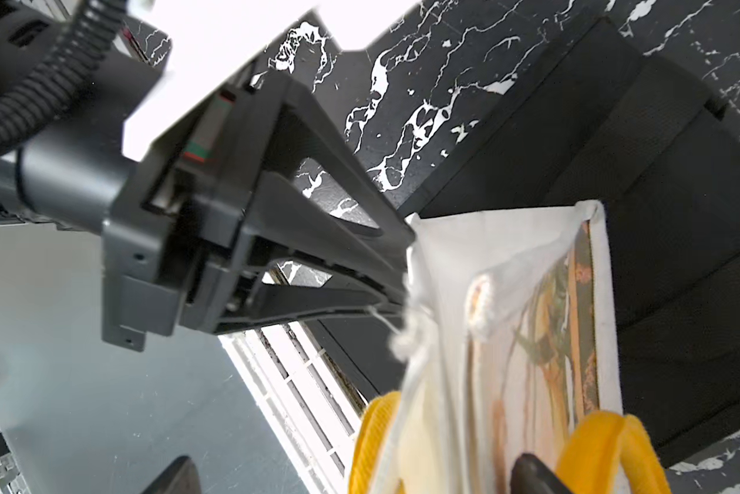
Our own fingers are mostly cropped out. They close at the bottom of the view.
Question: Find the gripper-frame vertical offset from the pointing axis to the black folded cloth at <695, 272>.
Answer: In the gripper's frame, the vertical correction needed to align with the black folded cloth at <695, 272> is 4.1 cm down.

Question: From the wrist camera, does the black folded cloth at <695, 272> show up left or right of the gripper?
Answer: In the photo, the black folded cloth at <695, 272> is found to the right of the gripper.

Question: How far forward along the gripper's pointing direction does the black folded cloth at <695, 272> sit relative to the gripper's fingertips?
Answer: Ignoring sideways offset, the black folded cloth at <695, 272> is ahead of the fingertips along the approach axis by 16.6 cm.

